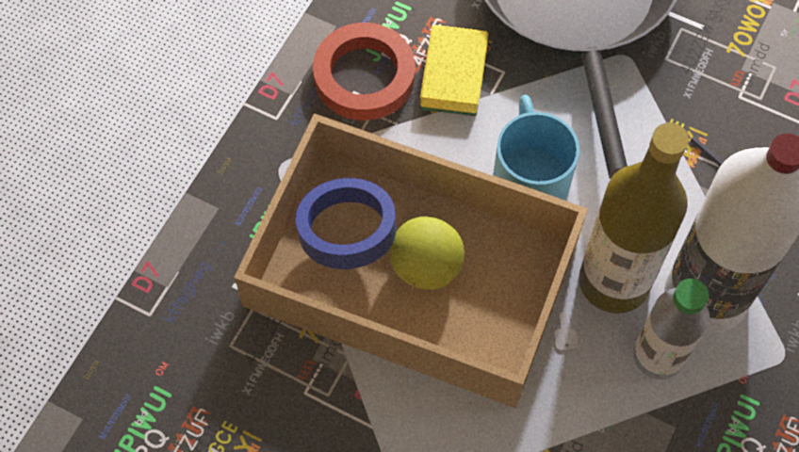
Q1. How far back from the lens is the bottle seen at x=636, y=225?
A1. 1.16 metres

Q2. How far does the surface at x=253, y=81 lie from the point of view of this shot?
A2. 2.20 metres

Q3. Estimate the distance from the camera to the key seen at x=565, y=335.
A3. 1.32 metres

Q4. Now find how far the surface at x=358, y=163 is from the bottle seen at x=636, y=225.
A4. 0.35 metres

